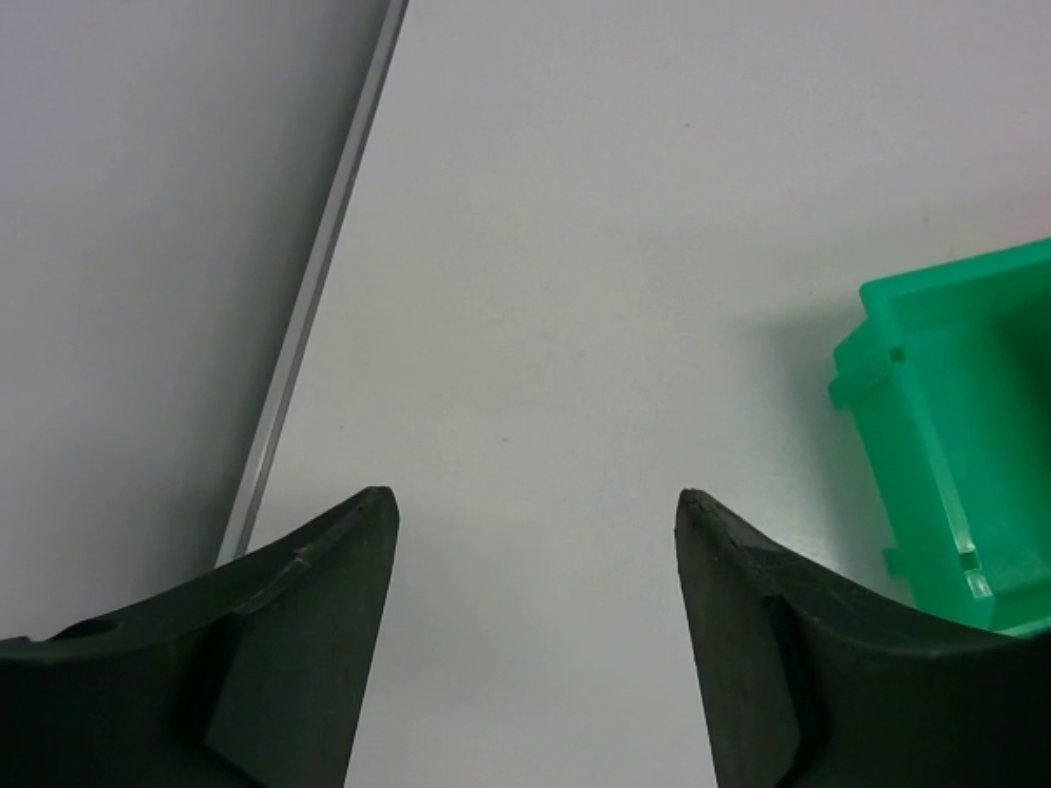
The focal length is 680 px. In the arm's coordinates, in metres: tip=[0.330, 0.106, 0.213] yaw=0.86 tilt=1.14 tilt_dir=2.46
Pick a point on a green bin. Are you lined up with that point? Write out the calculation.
Green bin: pixel (990, 419)
Where the gripper would land if lowered straight down: (578, 563)
Gap right in the image ≈ 0.217 m
Gap up in the image ≈ 0.071 m
Image right, in the arm's axes = (cos(yaw), sin(yaw)) = (cos(0.86), sin(0.86)) = (0.652, 0.758)
Image up, in the arm's axes = (-sin(yaw), cos(yaw)) = (-0.758, 0.652)
Move = gap right × image right + gap up × image up = 0.217 × (0.652, 0.758) + 0.071 × (-0.758, 0.652) = (0.088, 0.211) m
Target = tip + move = (0.330, 0.106) + (0.088, 0.211) = (0.418, 0.317) m
Distance to move = √(0.088² + 0.211²) = 0.229 m
Lined up (within 0.02 m)? 0.229 ≥ 0.02, so no
